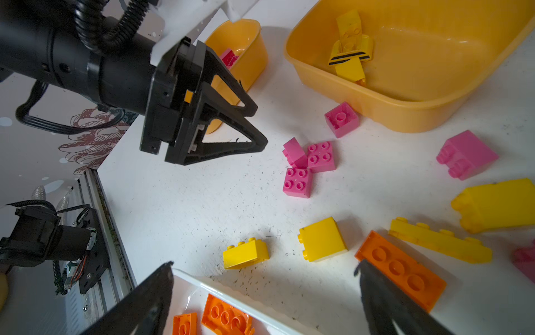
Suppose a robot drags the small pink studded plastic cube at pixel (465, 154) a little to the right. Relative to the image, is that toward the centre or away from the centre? away from the centre
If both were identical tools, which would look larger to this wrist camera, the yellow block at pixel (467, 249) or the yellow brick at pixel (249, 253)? the yellow block
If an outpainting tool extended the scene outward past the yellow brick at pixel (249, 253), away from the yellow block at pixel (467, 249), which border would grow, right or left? left
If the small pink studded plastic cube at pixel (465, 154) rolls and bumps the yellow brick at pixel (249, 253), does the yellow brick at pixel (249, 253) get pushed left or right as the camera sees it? left
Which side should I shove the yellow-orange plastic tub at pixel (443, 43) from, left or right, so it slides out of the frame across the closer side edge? left
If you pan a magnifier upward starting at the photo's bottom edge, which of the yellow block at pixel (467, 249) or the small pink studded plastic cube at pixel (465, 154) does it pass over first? the yellow block
